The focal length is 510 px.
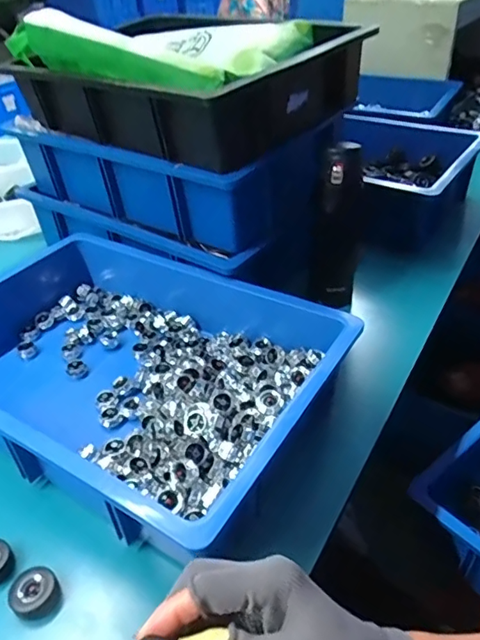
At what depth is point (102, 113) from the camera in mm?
625

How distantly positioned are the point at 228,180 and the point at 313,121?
0.517 feet

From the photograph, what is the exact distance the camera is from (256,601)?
0.302 metres

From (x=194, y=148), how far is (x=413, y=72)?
3.490 feet

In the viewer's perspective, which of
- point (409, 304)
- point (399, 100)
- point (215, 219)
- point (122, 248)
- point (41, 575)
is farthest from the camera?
point (399, 100)

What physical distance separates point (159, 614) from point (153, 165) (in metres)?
0.477

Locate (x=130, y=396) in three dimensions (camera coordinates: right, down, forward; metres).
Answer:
(-0.123, 0.086, 0.575)

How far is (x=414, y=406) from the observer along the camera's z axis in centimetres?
118.1

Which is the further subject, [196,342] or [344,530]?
[344,530]

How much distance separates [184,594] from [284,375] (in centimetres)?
29.7

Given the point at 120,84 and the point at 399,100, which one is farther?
the point at 399,100

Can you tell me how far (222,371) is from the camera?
1.897 feet

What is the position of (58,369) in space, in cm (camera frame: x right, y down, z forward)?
(-22.6, 6.2, 63.8)

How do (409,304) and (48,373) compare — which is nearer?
(48,373)

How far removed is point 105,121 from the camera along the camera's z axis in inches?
24.86

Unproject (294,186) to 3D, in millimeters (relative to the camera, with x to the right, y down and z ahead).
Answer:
(71, -172, 664)

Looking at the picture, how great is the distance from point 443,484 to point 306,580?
0.478 m

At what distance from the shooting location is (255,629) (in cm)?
30.2

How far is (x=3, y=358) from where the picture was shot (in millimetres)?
647

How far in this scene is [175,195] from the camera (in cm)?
62.3

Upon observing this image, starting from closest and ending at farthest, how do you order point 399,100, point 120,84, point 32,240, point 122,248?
point 120,84, point 122,248, point 32,240, point 399,100

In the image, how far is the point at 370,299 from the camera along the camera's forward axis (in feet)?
2.667

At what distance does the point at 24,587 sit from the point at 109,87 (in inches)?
20.03
